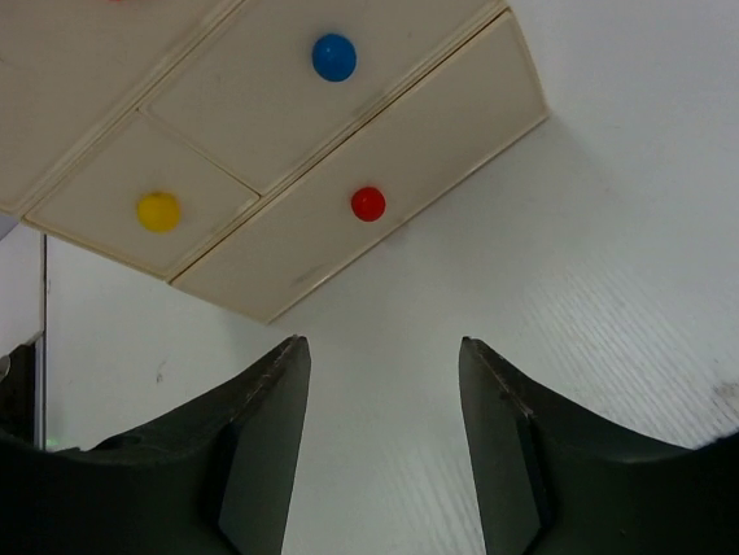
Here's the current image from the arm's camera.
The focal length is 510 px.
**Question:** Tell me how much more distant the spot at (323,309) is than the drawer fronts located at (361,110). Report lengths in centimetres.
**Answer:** 9.1

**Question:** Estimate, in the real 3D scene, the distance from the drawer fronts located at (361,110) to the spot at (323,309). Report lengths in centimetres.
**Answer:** 13.5

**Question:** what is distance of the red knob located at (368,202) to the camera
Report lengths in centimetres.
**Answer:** 27.5

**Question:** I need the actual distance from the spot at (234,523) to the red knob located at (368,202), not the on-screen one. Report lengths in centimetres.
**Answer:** 20.9

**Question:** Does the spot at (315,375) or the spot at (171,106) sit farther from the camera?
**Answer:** spot at (315,375)

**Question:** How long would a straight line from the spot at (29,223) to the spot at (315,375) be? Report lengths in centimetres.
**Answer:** 16.6

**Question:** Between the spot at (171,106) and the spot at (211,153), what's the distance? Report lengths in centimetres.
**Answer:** 2.8

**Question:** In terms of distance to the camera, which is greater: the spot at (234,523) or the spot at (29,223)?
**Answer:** spot at (29,223)

